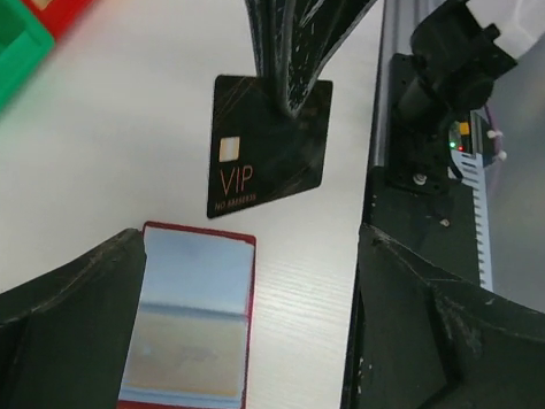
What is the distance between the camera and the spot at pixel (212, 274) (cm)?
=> From the viewpoint of this photo, the spot at pixel (212, 274) is 39.1 cm away.
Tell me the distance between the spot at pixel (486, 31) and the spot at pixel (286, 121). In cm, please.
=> A straight line from the spot at pixel (486, 31) to the spot at pixel (286, 121) would be 29.0 cm long.
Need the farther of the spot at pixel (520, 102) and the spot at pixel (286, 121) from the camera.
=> Out of the spot at pixel (520, 102) and the spot at pixel (286, 121), the one further from the camera is the spot at pixel (520, 102).
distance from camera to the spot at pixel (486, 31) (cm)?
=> Along the camera's viewing axis, the spot at pixel (486, 31) is 38.9 cm out.
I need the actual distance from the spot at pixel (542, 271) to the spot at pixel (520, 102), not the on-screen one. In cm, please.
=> The actual distance between the spot at pixel (542, 271) and the spot at pixel (520, 102) is close to 23.9 cm.
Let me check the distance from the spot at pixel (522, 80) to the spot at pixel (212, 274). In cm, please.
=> Between the spot at pixel (522, 80) and the spot at pixel (212, 274), the distance is 50.8 cm.
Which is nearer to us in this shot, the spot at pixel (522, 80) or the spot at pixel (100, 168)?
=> Of the spot at pixel (100, 168) and the spot at pixel (522, 80), the one nearer the lens is the spot at pixel (100, 168).
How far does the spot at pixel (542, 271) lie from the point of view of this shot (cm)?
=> The spot at pixel (542, 271) is at a depth of 48.1 cm.
